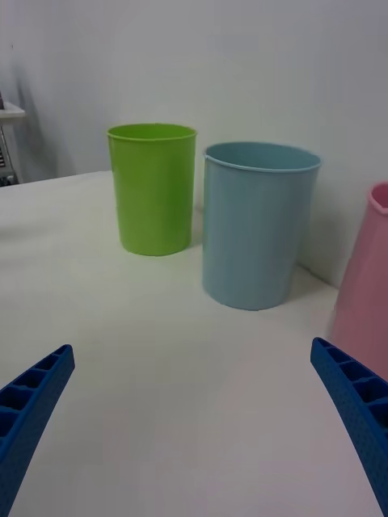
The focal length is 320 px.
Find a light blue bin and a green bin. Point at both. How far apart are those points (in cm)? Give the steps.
Light blue bin: pixel (255, 221), depth ≈ 41.4 cm
Green bin: pixel (153, 187), depth ≈ 55.1 cm
Difference in the image plane ≈ 16.6 cm
Depth difference = 55.1 − 41.4 = 13.7 cm
Distance = √(difference in the image plane² + depth difference²) = √(16.6² + 13.7²) = 21.5 cm
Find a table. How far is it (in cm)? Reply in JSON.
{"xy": [162, 380], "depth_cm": 38.1}
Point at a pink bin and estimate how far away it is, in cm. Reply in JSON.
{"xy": [364, 283], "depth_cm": 32.1}
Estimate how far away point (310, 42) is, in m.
0.475
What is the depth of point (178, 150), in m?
0.531
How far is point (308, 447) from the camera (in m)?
0.317
